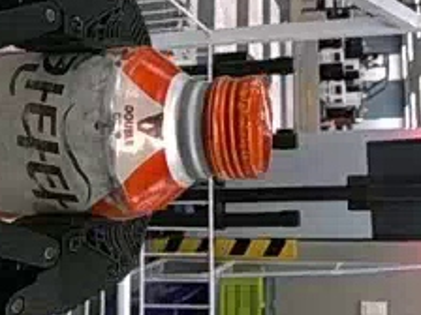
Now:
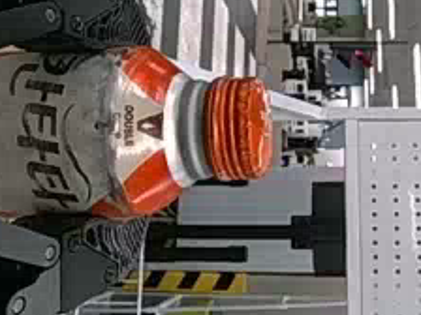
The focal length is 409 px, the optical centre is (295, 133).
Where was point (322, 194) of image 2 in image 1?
[377, 153]
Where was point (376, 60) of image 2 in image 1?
hidden
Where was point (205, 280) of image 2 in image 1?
[256, 246]
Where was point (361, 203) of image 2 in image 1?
out of view
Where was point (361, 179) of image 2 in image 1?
out of view
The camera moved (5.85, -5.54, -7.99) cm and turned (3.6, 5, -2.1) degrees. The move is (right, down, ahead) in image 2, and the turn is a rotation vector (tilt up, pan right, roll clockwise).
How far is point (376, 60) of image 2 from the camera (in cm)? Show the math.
Match in image 1: hidden, so can't triangulate
Depth ≈ 718.0 cm
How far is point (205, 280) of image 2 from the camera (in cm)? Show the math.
Match in image 1: (256, 246)
Lens distortion: small
Without the rotation = (256, 246) rotated by (-3.6, -5, 2.1) degrees = (214, 274)
Parallax in x = 214 - 205 = 9 px, too small to triangulate
Depth ≈ 199.0 cm
